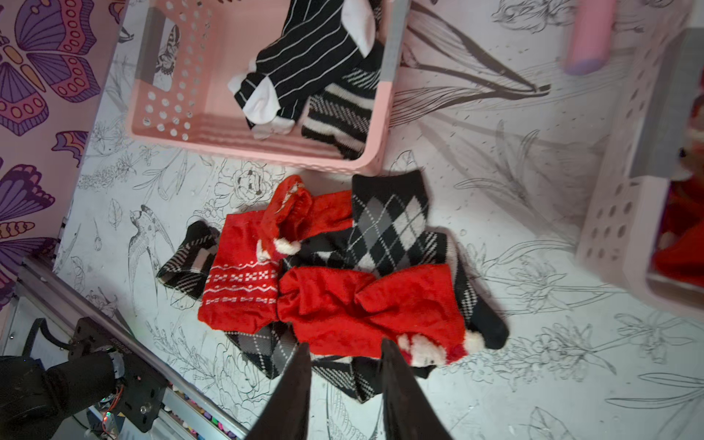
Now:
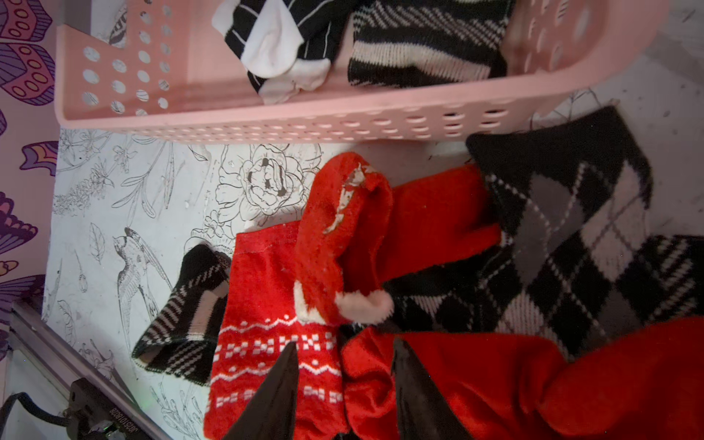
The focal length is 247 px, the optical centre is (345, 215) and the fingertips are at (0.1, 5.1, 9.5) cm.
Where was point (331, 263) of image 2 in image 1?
[274, 225]
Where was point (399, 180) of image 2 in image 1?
[318, 193]
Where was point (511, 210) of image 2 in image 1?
[357, 211]
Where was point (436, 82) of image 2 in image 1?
[341, 146]
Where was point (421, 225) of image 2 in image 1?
[321, 215]
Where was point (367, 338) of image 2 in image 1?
[292, 272]
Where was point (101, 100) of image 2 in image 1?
[152, 122]
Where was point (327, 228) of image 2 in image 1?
[276, 211]
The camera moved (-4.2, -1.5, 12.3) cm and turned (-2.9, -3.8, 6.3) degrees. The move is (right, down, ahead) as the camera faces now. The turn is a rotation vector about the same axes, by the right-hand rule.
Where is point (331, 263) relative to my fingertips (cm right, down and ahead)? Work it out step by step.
In image 1: (274, 225)
Lens distortion: small
Without the rotation = (274, 225) rotated by (2.9, 3.8, -6.3) degrees = (292, 219)
Shift in y = 219 - 263 = -44 px
Pixels from centre = 219 - 215 = 4 px
Depth = (focal length * move down - pixels from centre * move ahead) / shift = (247 * (-1.5) - 4 * 12.3) / (-44) = (-370.5 - 49.2) / (-44) = -419.7 / (-44) = 9.5 cm
Right of the camera ~ -0.5 cm
Down from the camera ~ 1.7 cm
From the fingertips = (right, down, depth) - fingertips = (-0.5, 1.7, 9.5) - (0.1, 5.1, 9.5) = (-0.6, -3.4, 0.0) cm
If I closed now, would that point be between the fingertips? no
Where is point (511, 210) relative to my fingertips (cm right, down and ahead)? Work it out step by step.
In image 1: (357, 211)
Lens distortion: small
Without the rotation = (357, 211) rotated by (2.9, 3.8, -6.3) degrees = (372, 196)
Shift in x = 372 - 511 = -139 px
Pixels from centre = 372 - 345 = 27 px
Depth = (focal length * move right - pixels from centre * move ahead) / shift = (247 * (-4.2) - 27 * 12.3) / (-139) = (-1037.4 - 332.1) / (-139) = -1369.5 / (-139) = 9.9 cm
Right of the camera = (x - centre x) * depth / focal length = (511 - 345) * 9.9 / 247 = 6.7 cm
Down from the camera = (y - centre y) * depth / focal length = (210 - 215) * 9.9 / 247 = -0.2 cm
From the fingertips = (right, down, depth) - fingertips = (6.7, -0.2, 9.9) - (0.1, 5.1, 9.5) = (6.6, -5.3, 0.4) cm
If I closed now, would that point be between the fingertips? no
